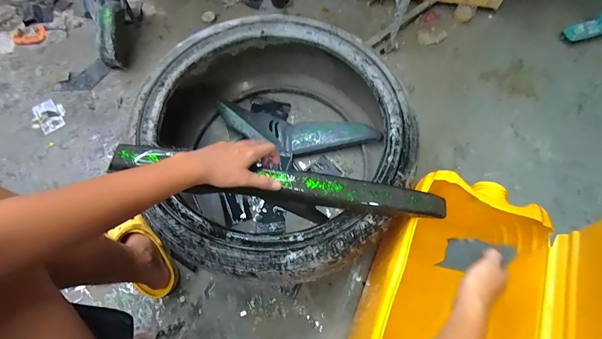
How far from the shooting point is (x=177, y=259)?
663mm

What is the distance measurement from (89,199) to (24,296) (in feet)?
0.39

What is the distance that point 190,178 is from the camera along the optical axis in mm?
389

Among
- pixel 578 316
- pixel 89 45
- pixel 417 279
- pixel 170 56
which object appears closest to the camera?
pixel 578 316

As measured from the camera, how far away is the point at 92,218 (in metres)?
0.32

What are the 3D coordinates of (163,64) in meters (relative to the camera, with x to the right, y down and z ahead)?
(-0.289, -0.220, 0.616)

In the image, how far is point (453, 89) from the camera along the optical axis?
91.4 cm

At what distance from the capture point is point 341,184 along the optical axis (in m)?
0.49

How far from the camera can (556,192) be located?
756 millimetres

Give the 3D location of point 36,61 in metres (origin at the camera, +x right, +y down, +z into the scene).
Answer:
(-0.784, -0.322, 0.870)

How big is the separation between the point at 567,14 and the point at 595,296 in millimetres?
1059

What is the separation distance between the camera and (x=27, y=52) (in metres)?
0.89

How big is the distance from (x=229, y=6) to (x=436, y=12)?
712 mm

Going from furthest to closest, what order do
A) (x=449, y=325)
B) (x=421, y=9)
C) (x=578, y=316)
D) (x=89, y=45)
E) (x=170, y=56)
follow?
(x=421, y=9) → (x=89, y=45) → (x=170, y=56) → (x=578, y=316) → (x=449, y=325)

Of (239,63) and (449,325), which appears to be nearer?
(449,325)

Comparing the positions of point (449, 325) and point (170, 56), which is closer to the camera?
point (449, 325)

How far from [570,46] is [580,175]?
0.49 metres

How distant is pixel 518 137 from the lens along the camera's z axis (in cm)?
84.0

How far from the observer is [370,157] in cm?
76.7

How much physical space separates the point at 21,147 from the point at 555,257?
3.937ft

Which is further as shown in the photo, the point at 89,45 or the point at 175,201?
the point at 89,45

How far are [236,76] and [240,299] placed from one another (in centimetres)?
58.9

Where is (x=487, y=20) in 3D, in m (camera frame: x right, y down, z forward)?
(0.646, -0.513, 1.012)
